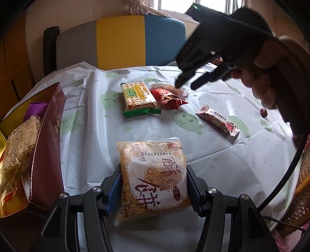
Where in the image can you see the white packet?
(170, 88)

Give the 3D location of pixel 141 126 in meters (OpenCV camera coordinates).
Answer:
(-0.018, -0.012, 0.171)

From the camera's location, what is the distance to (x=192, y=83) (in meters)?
0.21

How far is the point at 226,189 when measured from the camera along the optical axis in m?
0.11

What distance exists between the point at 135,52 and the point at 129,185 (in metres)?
0.95

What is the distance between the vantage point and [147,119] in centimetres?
18.4

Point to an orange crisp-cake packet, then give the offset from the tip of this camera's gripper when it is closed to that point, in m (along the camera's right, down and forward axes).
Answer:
(151, 174), offset (-0.002, -0.002, -0.037)

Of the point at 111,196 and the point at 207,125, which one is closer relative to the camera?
the point at 111,196

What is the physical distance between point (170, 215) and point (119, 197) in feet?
0.16

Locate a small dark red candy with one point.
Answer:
(263, 112)

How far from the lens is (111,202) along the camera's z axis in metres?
0.07

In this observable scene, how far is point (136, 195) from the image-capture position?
0.09 m

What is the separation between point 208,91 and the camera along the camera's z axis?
0.962 feet

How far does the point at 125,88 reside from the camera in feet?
0.70

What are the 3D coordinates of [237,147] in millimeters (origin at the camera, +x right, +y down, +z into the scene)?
(130, 20, 152)

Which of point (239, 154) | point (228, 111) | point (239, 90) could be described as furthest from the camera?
point (239, 90)

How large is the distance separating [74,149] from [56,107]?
0.271 ft

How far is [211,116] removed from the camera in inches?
7.47

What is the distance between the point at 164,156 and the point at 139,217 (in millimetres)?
59

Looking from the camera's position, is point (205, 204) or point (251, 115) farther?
point (251, 115)
